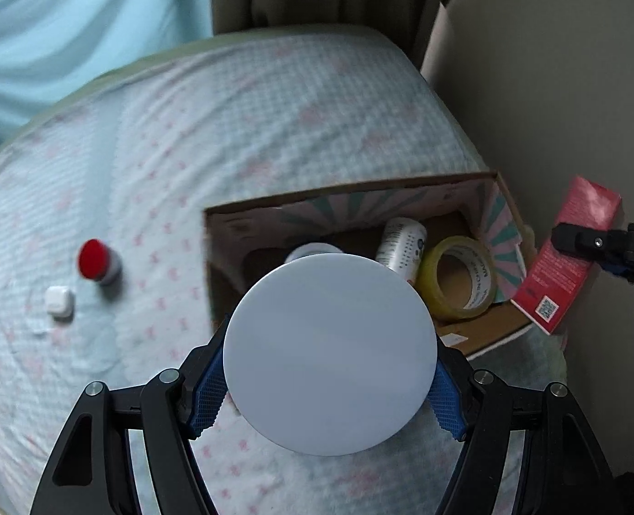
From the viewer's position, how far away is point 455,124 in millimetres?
420

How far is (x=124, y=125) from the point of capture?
36.8 centimetres

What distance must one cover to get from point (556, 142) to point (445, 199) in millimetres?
350

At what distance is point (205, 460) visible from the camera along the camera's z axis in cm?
24.4

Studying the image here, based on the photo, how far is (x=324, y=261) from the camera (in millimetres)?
85

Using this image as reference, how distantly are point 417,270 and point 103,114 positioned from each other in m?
0.603

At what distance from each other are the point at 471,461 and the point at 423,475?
0.304 m

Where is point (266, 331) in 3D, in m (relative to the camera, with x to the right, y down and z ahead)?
(-0.015, 0.022, 0.080)

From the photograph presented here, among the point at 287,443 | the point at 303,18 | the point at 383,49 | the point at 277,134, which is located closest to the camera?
the point at 287,443

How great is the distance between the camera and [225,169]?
13.86 inches

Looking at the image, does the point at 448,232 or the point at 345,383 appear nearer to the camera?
the point at 345,383

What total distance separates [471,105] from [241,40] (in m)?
0.559

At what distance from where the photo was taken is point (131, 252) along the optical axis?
1.026 feet

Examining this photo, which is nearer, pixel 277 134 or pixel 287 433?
pixel 287 433

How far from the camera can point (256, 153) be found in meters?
0.362

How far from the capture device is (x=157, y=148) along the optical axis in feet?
1.174

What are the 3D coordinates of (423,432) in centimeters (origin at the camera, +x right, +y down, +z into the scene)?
(12.0, 20.4, 26.3)

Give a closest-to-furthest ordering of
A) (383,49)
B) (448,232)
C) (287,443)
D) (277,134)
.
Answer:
(287,443)
(448,232)
(277,134)
(383,49)

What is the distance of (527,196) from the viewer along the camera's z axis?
0.479m

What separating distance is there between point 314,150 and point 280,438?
35.8 centimetres

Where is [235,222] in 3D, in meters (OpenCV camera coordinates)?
(-0.076, -0.032, 0.253)

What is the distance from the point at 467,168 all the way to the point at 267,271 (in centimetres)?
33.1

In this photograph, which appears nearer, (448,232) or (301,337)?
(301,337)
